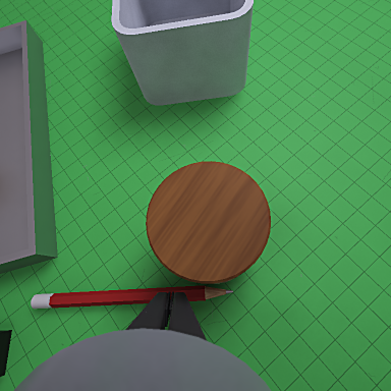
The fingertips would draw level with the bin at (185,47) after a forward move of 38 mm.
Relative to the jaws, the side-to-side position of the bin at (185,47) is 8 mm right.
